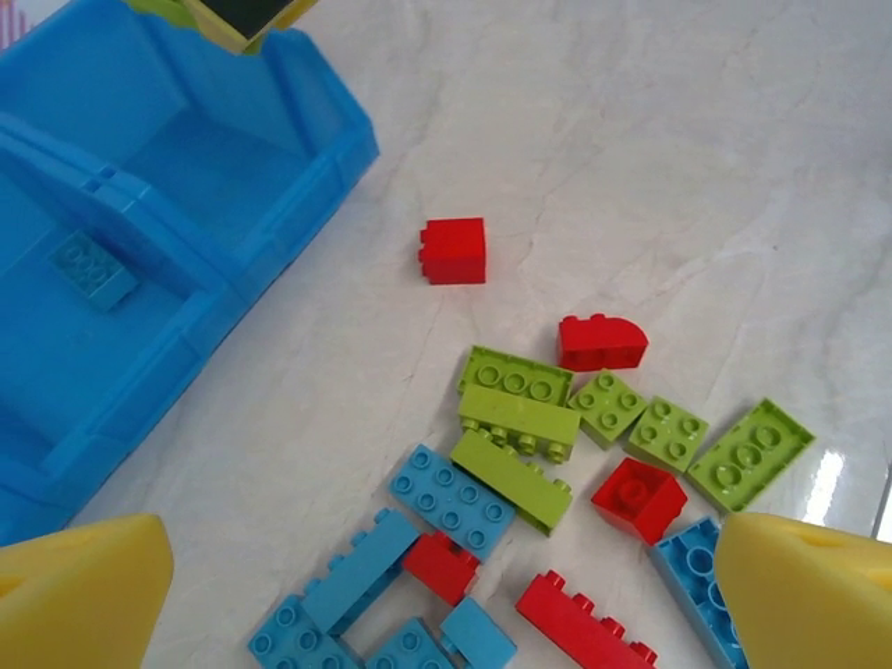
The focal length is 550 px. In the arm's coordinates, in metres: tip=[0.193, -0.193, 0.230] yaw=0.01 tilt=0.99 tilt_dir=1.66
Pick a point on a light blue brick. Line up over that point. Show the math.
Light blue brick: at (336, 600)
Spot straight below the gripper: (492, 615)
Offset right in the picture ~ -0.074 m
Offset up in the picture ~ 0.008 m
Picture right, in the arm's axes = (cos(yaw), sin(yaw)) = (cos(0.01), sin(0.01)) = (1.000, 0.010)
Picture up, in the arm's axes = (-sin(yaw), cos(yaw)) = (-0.010, 1.000)
Move = offset right * picture right + offset up * picture up = -0.074 * (1.000, 0.010) + 0.008 * (-0.010, 1.000) = (-0.074, 0.007) m
Target = tip + move = (0.193, -0.193) + (-0.074, 0.007) = (0.119, -0.186) m
Length of the move = sqrt((-0.074)**2 + 0.007**2) = 0.074 m
Lined up to begin with (within 0.02 m)? 0.074 >= 0.02, so no
